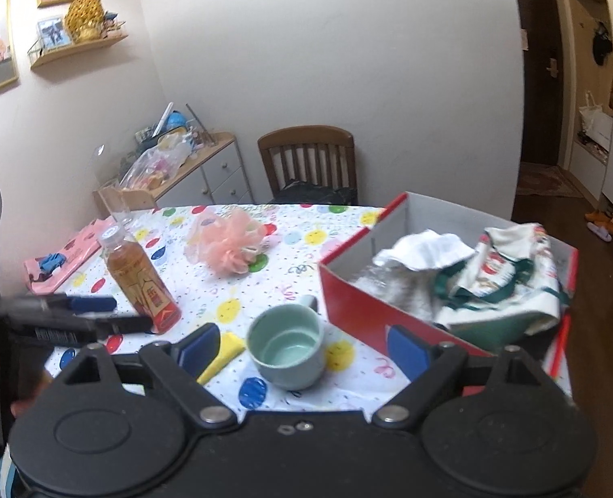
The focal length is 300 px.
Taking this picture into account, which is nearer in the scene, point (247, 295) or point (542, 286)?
point (542, 286)

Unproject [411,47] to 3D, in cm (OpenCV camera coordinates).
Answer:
(39.0, -75.7, 89.3)

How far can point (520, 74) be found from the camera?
79.3 cm

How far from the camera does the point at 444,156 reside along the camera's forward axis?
1115 millimetres

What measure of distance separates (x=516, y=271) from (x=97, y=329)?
42.2cm

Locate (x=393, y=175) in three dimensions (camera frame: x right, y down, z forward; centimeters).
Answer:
(37.6, -32.0, 124.2)

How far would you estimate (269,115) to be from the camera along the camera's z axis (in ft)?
4.021

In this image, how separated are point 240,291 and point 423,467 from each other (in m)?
0.465

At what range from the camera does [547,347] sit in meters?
0.200

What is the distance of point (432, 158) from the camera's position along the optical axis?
113.8 cm

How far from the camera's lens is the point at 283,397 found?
32.0 centimetres

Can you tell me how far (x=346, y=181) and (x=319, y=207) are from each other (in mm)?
627

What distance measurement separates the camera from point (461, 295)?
0.283m

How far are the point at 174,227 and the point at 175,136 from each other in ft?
1.618

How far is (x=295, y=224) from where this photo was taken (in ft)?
2.055

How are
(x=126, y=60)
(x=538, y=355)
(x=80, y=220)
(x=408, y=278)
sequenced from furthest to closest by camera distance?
(x=126, y=60)
(x=80, y=220)
(x=408, y=278)
(x=538, y=355)

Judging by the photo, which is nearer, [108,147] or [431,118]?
[108,147]

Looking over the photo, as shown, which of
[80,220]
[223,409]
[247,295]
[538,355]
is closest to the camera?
[223,409]

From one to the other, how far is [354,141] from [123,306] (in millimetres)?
1054

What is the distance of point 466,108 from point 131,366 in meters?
1.266

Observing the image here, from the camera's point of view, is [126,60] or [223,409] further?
[126,60]

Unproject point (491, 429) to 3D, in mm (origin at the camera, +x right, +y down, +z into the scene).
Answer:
(40, 39, 48)

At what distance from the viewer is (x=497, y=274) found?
0.303 meters
